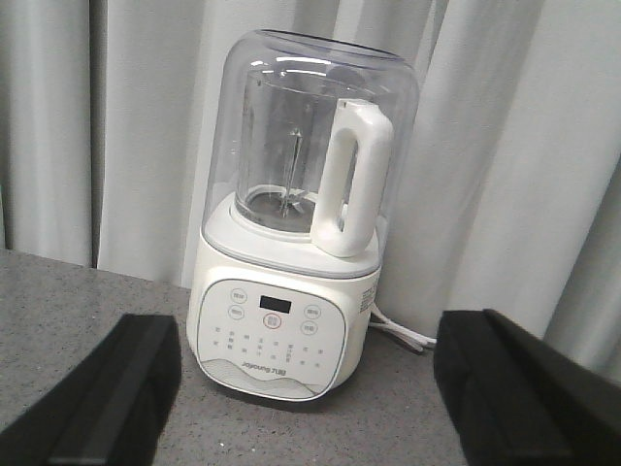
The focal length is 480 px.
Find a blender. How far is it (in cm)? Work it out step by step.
Pixel: (292, 244)
Opposite edges: (206, 205), (386, 231)
Size in the image = √((386 - 206)² + (231 - 205)²) = 182 px
Physical size ≈ 20.2 cm
Distance = focal length × physical size / size in the image = 480 × 20.2 / 182 = 53.3 cm
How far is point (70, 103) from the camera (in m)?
0.610
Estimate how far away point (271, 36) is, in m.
0.458
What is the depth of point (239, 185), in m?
0.542
